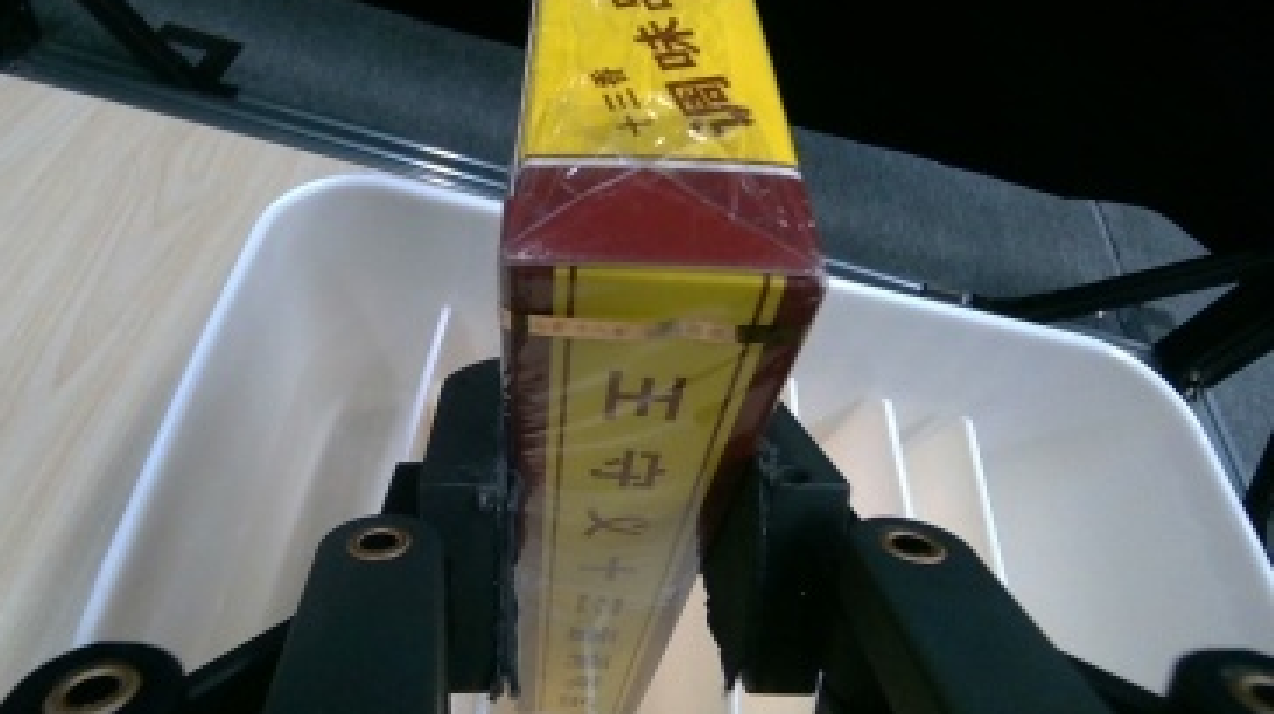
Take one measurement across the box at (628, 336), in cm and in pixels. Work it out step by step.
Actual span ≈ 2.6 cm
Edges: (502, 336), (806, 336)
Span in the image = 806 - 502 = 304 px
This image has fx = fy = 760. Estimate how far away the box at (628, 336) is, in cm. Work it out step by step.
Distance from the camera = focal length × actual span / span in the image = 760 × 2.6 / 304 = 6.5 cm
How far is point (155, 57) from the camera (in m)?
1.180
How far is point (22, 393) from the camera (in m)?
0.233
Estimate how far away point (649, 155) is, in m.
0.067
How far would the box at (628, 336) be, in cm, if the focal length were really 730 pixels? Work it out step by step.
Distance from the camera = focal length × actual span / span in the image = 730 × 2.6 / 304 = 6.2 cm
